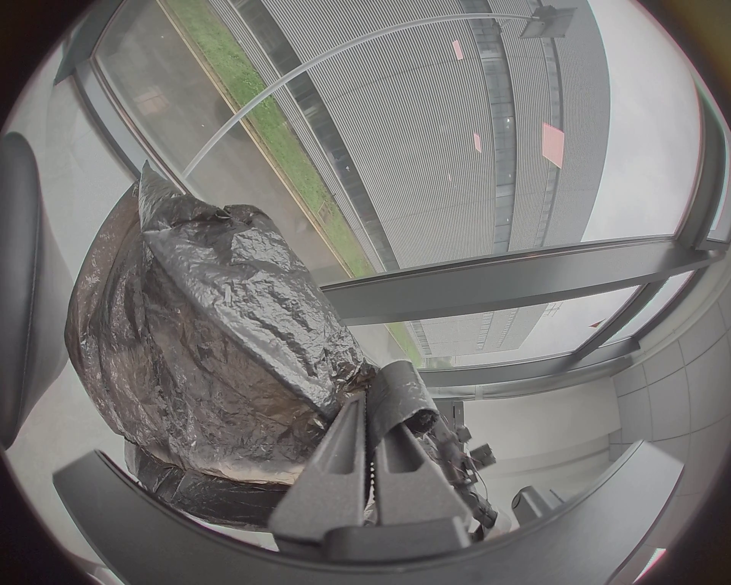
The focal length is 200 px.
pixel (356, 313) z distance from camera: 70.8 cm.
deeper of pixel (425, 178) and pixel (517, 382): Pixel (517, 382).
shallower of pixel (454, 405) and pixel (415, 315): Pixel (415, 315).
